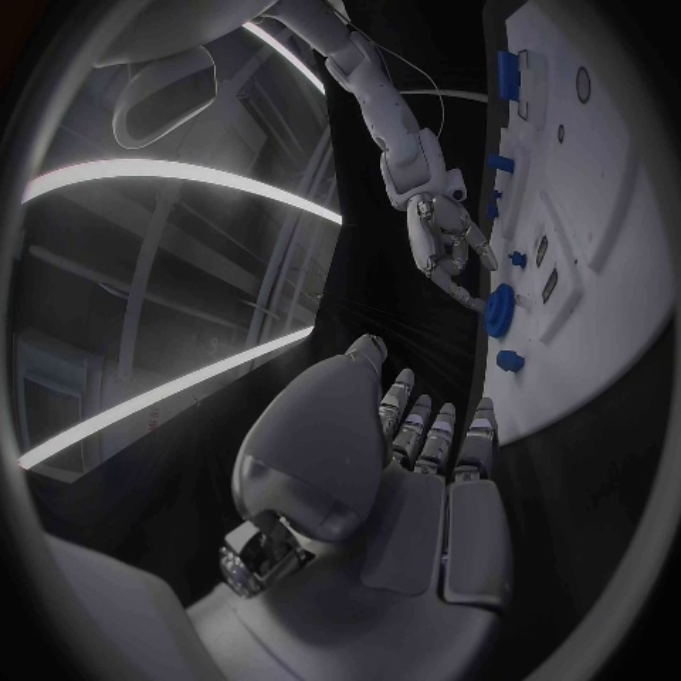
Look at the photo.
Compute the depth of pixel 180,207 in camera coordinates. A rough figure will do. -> about 1.4 m
